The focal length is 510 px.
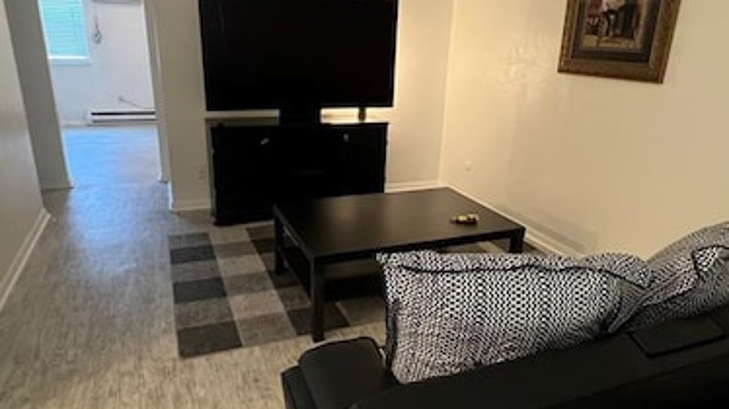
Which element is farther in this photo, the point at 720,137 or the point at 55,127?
the point at 55,127

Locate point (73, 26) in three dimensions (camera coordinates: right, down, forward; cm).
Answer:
(-397, -243, 706)

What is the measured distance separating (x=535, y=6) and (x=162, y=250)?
2.96 m

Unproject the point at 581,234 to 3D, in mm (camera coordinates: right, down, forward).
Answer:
(1404, 198, 3271)

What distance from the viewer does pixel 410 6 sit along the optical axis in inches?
169

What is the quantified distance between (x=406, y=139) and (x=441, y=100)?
0.48 metres

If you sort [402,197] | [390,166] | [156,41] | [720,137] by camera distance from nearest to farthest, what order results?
[720,137] < [402,197] < [156,41] < [390,166]

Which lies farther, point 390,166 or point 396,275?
point 390,166

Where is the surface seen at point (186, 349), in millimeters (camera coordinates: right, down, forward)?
(-802, 656, 2293)

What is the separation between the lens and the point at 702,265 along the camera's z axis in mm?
1151

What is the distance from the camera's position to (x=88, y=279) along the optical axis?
2.92 meters

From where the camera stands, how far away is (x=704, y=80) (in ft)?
8.13

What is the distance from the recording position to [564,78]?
327 cm

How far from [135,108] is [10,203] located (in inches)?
197

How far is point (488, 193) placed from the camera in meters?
4.15

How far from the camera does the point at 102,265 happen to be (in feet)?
10.2

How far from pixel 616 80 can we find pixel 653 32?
0.32 metres

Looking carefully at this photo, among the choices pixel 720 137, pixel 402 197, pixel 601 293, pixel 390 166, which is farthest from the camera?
pixel 390 166

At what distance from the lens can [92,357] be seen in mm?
2217

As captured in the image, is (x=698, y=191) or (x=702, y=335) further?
(x=698, y=191)

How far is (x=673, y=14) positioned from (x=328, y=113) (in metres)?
2.54

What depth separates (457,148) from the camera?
4.55 metres

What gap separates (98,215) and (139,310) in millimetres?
1688
